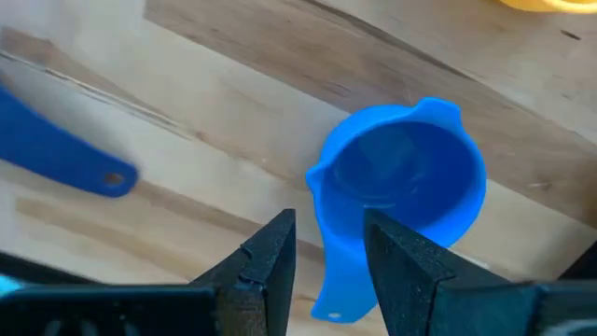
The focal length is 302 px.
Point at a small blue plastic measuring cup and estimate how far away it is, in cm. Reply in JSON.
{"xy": [401, 177], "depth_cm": 17.4}
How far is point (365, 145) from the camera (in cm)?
16.7
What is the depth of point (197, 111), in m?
0.166
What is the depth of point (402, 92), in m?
0.162
